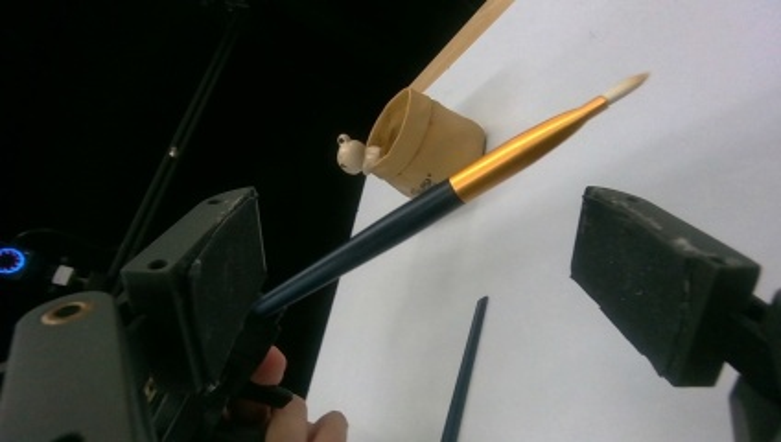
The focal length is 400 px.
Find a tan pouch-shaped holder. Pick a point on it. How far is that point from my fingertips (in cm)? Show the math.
Where the fingertips would meet: at (421, 251), depth: about 11.2 cm
Tan pouch-shaped holder: at (430, 140), depth: about 29.5 cm
Forward = object depth - fingertip depth = 29.5 - 11.2 = 18.3 cm
Right of the fingertips: about 2.1 cm
Down from the fingertips: about -6.8 cm
Distance = sqrt(forward^2 + right^2 + down^2) = sqrt(18.3^2 + 2.1^2 + (-6.8)^2) = 19.6 cm
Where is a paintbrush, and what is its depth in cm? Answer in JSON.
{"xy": [529, 144], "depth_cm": 8.8}
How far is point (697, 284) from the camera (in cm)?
6.6
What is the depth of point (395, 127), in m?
0.35
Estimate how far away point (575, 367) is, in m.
0.18
